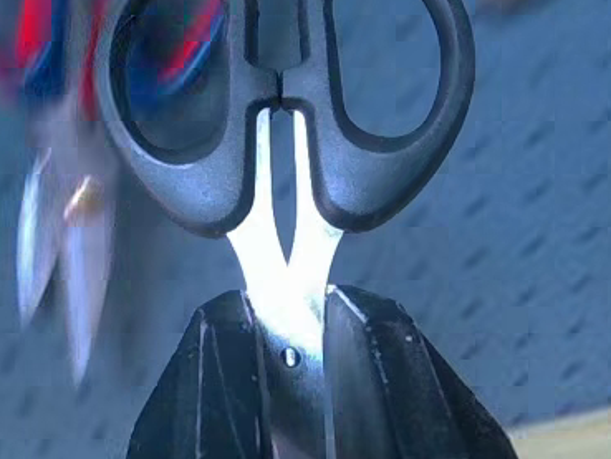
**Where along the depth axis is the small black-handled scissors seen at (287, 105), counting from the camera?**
Roughly 0.105m from the viewpoint.

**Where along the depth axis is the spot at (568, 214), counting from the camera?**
Roughly 0.278m from the viewpoint.

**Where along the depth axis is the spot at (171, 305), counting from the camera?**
Roughly 0.245m from the viewpoint.

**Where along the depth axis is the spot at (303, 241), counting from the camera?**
Roughly 0.100m from the viewpoint.

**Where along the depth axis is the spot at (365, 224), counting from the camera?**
Roughly 0.102m from the viewpoint.

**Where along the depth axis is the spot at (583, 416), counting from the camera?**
Roughly 0.335m from the viewpoint.

